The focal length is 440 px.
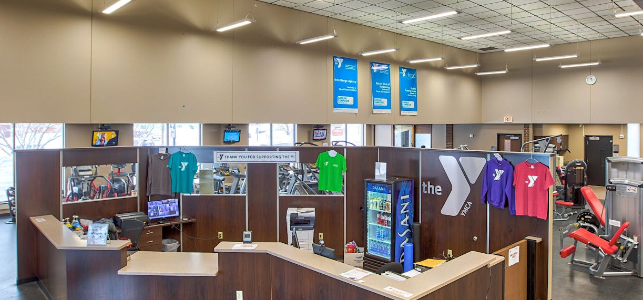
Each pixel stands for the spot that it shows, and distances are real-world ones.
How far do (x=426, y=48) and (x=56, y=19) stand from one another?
9.73m

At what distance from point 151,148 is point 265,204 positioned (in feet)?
6.74

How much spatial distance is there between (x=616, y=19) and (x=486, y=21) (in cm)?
306

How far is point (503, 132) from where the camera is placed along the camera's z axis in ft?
48.7

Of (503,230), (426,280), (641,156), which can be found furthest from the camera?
(641,156)

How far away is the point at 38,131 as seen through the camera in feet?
36.0

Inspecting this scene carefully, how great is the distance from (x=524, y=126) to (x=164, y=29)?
11.6m

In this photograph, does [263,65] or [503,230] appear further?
[263,65]

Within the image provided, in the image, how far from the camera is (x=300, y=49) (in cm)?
1030

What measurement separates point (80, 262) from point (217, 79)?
4.97 meters

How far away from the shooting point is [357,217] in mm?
7541

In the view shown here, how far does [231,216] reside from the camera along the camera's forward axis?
7489mm

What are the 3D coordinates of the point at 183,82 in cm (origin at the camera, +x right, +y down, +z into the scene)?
(-267, -132, 860)

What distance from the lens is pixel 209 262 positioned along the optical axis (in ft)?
16.5

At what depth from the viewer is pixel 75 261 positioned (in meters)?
4.87

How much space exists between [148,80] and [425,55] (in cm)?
832

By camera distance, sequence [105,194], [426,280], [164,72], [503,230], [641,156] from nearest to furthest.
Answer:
[426,280] → [503,230] → [105,194] → [164,72] → [641,156]

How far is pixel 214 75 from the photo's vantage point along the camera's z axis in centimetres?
899

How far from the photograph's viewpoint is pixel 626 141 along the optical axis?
13.0m

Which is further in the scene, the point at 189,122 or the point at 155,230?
the point at 189,122

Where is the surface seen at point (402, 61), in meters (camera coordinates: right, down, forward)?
(2.41, -2.63, 12.60)

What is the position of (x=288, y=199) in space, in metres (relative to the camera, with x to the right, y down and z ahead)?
(-0.54, 0.84, 7.49)

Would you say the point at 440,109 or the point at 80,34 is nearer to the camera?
the point at 80,34
